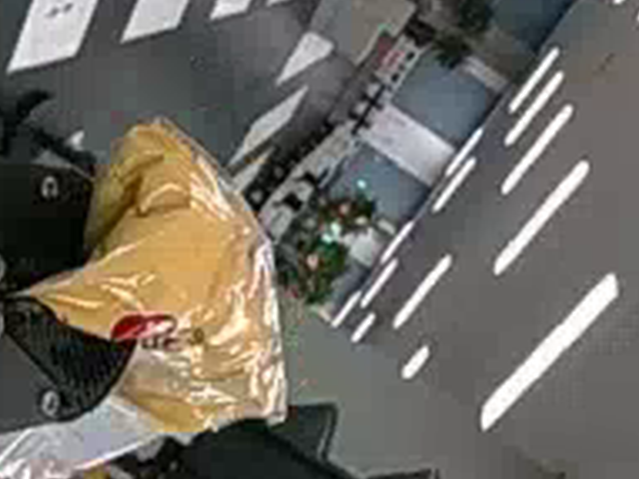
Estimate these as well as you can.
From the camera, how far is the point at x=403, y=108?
Roughly 1433.4cm from the viewpoint.

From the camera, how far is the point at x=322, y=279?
Roughly 1076.8cm from the viewpoint.

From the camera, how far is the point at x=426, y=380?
Roughly 637.0cm from the viewpoint.

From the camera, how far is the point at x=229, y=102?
Roughly 553.0cm from the viewpoint.

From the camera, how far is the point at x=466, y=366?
Roughly 558.8cm from the viewpoint.

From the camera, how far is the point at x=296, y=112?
Roughly 890.9cm from the viewpoint.

